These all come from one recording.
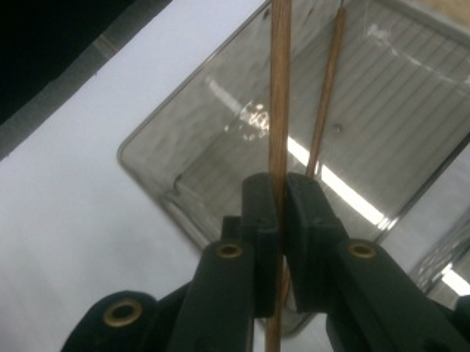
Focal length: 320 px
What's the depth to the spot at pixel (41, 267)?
Maybe 28.8 cm.

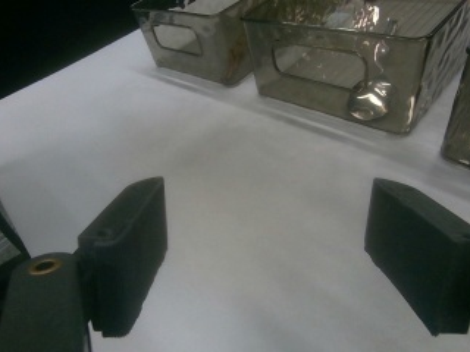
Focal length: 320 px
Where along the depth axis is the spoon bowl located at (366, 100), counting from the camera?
Somewhere near 23.7 cm.

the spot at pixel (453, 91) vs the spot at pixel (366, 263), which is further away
It's the spot at pixel (453, 91).

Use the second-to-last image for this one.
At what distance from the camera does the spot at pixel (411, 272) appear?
21.0 cm from the camera.

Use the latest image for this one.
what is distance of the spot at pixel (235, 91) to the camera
It's roughly 33.7 cm from the lens.

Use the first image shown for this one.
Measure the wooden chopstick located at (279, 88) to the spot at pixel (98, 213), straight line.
~24.7 cm

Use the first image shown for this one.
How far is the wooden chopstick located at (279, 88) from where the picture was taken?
About 8.9 cm.

